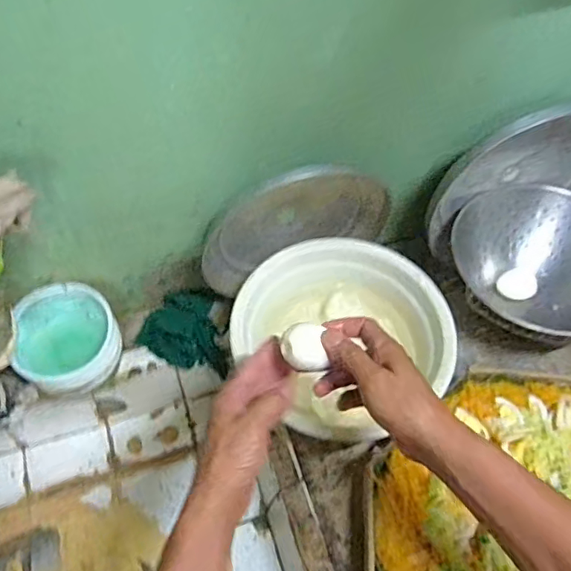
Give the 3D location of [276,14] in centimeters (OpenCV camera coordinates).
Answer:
(-0.7, -22.9, 46.4)

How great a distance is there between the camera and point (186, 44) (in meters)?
0.461

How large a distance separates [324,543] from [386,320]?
0.910 ft

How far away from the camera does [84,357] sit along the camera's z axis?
62.0 cm

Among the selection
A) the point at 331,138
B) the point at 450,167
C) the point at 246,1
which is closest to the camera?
the point at 246,1

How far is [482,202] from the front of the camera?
0.725m

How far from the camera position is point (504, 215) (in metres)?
0.744

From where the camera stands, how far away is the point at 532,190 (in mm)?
735

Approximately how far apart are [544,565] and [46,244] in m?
0.537

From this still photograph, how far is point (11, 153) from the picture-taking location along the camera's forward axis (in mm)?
490

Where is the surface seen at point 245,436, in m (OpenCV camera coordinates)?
(-0.031, 0.119, 0.433)

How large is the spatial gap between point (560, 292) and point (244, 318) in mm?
421

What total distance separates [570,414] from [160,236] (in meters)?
0.499

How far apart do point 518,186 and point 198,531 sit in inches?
23.21

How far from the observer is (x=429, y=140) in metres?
0.649

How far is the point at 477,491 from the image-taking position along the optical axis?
401 mm

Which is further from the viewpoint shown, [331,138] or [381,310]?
[381,310]

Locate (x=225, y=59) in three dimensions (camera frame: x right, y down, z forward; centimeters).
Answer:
(-5.3, -19.9, 48.3)

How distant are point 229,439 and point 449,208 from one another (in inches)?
17.24

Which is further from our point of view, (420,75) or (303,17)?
(420,75)

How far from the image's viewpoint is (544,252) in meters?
0.743

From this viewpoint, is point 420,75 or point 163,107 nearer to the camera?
point 163,107

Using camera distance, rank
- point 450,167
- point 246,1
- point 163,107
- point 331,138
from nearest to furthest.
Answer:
point 246,1 → point 163,107 → point 331,138 → point 450,167
